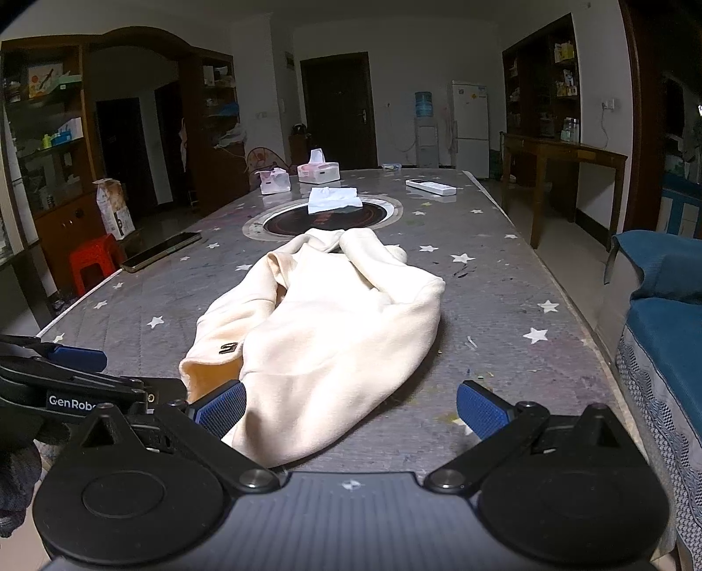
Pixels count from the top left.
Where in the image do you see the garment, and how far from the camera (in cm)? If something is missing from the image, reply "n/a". (x=333, y=324), 21.4 cm
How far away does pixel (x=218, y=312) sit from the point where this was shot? 26.2 cm
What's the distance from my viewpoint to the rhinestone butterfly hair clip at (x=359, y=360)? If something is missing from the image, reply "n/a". n/a
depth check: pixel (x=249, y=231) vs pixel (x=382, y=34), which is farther pixel (x=382, y=34)
